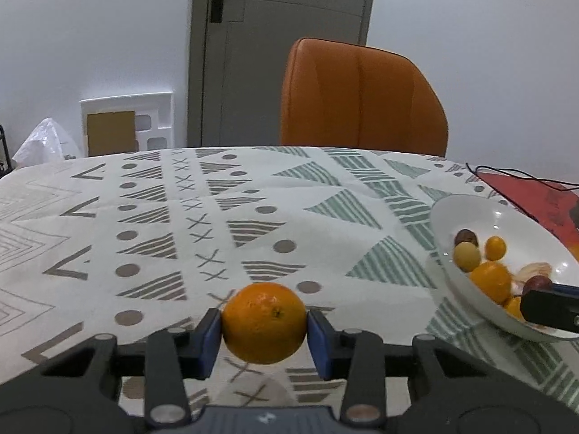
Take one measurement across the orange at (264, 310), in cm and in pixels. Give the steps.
Physical span ≈ 3.7 cm
Endpoints: (264, 282), (264, 363)
Span in the image = 363 - 282 = 81 px
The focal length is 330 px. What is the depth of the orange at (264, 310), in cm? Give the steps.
Depth = focal length * physical span / span in the image = 330 * 3.7 / 81 = 15.1 cm
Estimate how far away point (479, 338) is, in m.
0.21
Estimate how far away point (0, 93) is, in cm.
112.8
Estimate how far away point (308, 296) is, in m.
0.23
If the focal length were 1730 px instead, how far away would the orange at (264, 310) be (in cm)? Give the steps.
Depth = focal length * physical span / span in the image = 1730 * 3.7 / 81 = 79.0 cm
